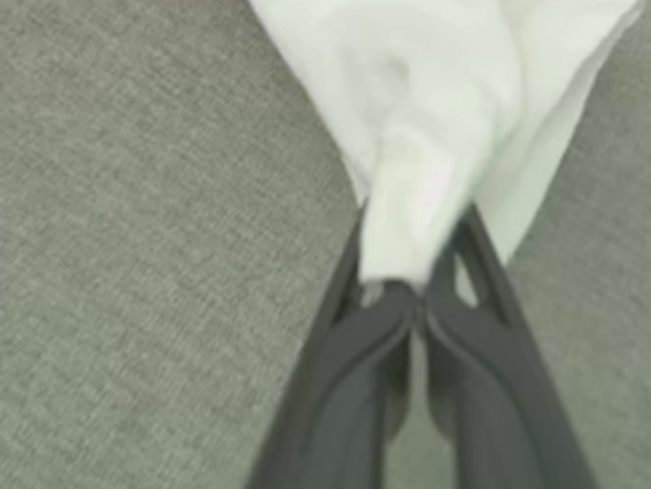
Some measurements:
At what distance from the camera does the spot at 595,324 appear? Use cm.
17.2
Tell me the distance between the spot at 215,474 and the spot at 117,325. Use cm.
3.6
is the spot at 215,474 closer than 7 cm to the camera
No
